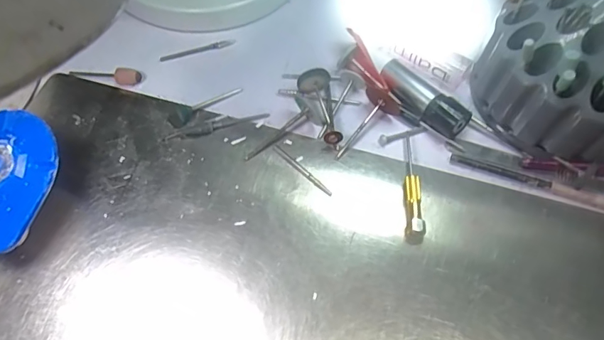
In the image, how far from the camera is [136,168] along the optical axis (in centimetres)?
24.4

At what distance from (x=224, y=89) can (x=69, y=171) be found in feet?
0.327

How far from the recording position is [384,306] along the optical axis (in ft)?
0.700

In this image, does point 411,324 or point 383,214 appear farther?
point 383,214

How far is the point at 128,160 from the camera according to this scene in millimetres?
246

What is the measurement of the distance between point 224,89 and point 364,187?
4.21 inches

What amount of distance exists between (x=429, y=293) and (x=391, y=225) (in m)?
0.038

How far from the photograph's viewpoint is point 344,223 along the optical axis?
23.3 cm

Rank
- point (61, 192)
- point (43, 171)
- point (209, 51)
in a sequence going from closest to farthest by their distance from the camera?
1. point (43, 171)
2. point (61, 192)
3. point (209, 51)

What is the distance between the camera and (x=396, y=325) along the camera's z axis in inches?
8.26

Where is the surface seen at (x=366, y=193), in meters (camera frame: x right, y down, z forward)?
(0.035, 0.013, 0.244)

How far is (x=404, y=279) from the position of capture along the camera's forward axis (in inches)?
8.67

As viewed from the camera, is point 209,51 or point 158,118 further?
point 209,51

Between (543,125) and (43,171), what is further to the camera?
(543,125)

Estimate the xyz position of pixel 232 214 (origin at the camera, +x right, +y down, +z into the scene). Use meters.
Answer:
(-0.036, 0.023, 0.234)

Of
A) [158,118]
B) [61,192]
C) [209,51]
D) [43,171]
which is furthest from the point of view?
[209,51]

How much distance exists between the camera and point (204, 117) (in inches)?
10.37

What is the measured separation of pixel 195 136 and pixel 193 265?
0.248ft

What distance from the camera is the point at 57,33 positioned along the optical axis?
71 mm

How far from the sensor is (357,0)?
12.90 inches

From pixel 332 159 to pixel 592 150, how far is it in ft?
0.461

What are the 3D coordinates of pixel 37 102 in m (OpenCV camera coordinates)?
(-0.158, -0.040, 0.266)

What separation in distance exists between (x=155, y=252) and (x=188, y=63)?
126 millimetres
